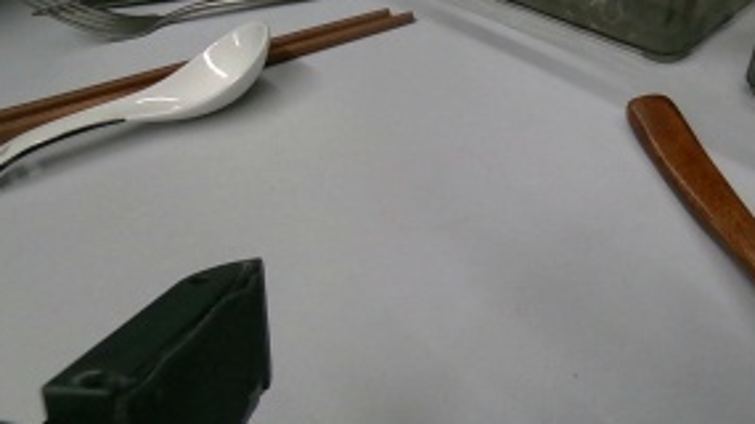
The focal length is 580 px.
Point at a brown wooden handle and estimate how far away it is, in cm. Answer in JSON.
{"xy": [666, 136], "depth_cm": 18.4}
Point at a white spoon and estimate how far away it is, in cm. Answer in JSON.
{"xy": [215, 75], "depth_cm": 23.7}
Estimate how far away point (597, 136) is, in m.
0.20
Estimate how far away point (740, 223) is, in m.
0.16
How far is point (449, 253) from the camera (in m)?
0.17
